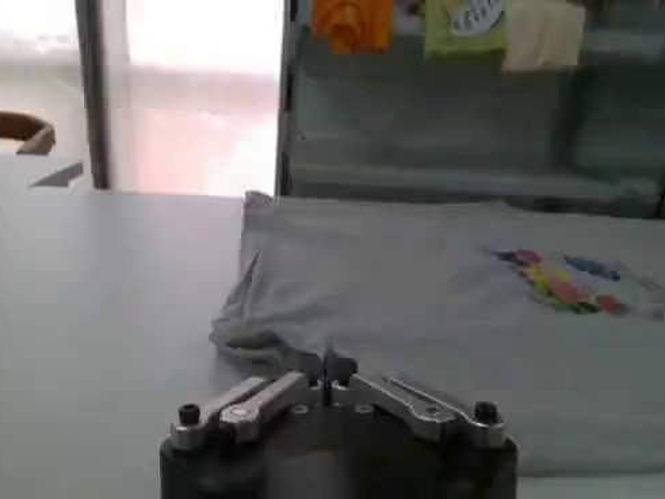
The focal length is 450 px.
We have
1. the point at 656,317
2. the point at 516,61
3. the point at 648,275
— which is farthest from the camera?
the point at 516,61

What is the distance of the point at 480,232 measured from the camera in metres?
0.55

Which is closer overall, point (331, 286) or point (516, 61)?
point (331, 286)

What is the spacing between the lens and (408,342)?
0.31 m

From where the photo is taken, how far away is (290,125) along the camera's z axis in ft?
4.70

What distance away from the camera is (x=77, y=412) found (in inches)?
8.61

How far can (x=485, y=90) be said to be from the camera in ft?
4.81

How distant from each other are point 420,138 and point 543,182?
0.44 meters

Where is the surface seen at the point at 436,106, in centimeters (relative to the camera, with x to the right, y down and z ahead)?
(33.0, -45.8, 146.8)

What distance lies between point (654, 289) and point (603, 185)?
950 mm

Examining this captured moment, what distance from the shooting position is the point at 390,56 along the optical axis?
139.8cm

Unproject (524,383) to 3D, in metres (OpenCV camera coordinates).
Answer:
(0.117, 0.082, 0.282)

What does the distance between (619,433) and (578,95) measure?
4.949 ft

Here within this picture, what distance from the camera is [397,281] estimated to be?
1.324ft

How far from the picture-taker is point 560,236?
1.869 feet

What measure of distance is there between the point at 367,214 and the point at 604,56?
95.3 centimetres

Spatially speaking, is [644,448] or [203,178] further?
[203,178]

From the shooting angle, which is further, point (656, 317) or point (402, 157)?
point (402, 157)

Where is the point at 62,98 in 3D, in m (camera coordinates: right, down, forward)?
(-0.982, -0.550, 1.550)

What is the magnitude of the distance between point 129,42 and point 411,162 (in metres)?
1.06

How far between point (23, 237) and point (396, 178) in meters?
0.87

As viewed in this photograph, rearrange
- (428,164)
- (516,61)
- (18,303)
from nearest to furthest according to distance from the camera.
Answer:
(18,303), (516,61), (428,164)

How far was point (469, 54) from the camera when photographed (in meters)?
1.07
